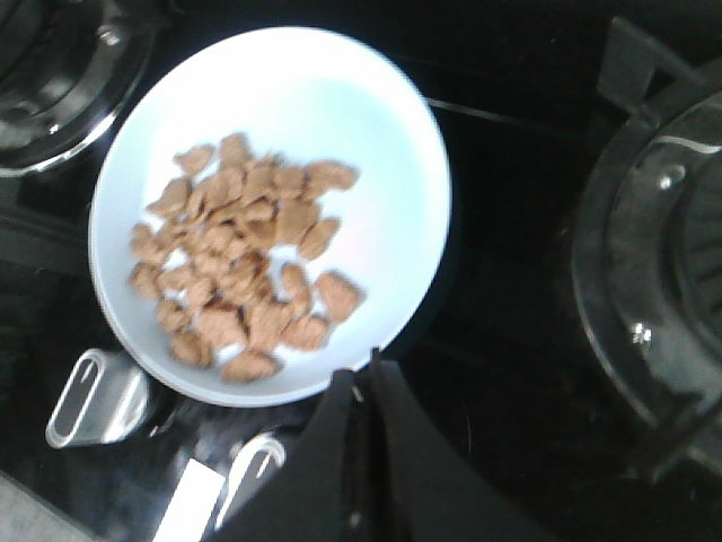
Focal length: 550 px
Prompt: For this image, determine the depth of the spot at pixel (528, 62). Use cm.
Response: It's about 26.2 cm away.

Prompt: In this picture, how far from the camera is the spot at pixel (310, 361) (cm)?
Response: Roughly 25.6 cm.

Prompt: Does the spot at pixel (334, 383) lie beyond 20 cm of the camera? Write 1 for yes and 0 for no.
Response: 0

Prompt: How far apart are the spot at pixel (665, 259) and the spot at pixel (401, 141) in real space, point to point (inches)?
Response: Roughly 4.7 in.

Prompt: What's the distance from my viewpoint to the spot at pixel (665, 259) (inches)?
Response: 8.6 in, roughly.

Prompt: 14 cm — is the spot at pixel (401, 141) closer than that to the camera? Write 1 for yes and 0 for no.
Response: 0

